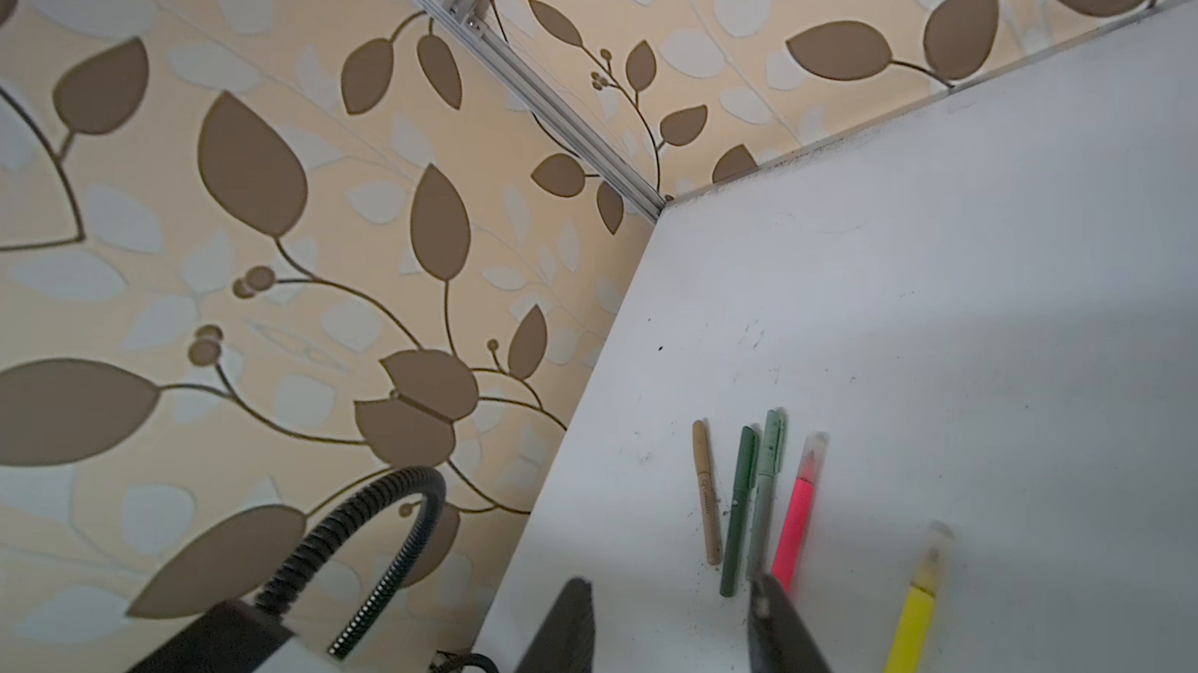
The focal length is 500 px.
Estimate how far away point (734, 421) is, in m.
0.507
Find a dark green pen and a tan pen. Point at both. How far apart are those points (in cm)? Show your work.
Dark green pen: pixel (750, 436), depth ≈ 46.8 cm
Tan pen: pixel (700, 427), depth ≈ 52.7 cm
Offset across the image ≈ 4.3 cm
Depth offset = 52.7 − 46.8 = 5.9 cm
Total distance = √(offset across the image² + depth offset²) = √(4.3² + 5.9²) = 7.3 cm
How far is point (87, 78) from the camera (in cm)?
50.0
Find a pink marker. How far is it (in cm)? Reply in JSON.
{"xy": [799, 510], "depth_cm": 39.5}
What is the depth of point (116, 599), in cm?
49.0
